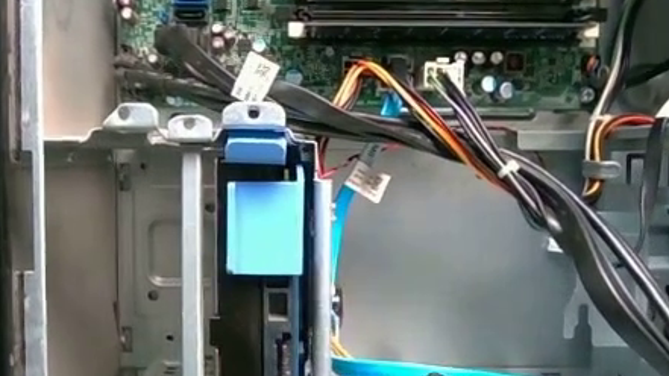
Query: the blue block located at (266,209) how wide
Answer in a sentence.
Result: I'd put it at 22 millimetres.
Query: In this picture, how far from the camera is the blue block located at (266,209)? Tell me briefly.
Result: Roughly 167 millimetres from the viewpoint.
